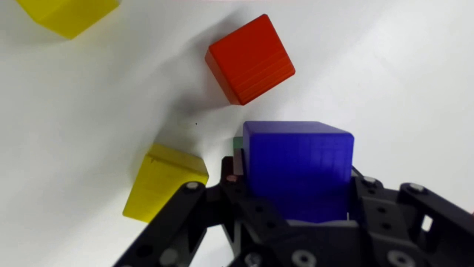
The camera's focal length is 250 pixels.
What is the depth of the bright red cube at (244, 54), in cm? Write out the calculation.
Physical size ≈ 4.9 cm
Edges: (232, 32), (266, 91)
Size in the image = √((266 − 232)² + (91 − 32)²) = 68 px
Distance from the camera = focal length × physical size / size in the image = 250 × 4.9 / 68 = 18.0 cm
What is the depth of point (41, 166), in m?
0.21
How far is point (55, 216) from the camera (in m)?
0.22
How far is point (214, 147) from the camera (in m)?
0.24
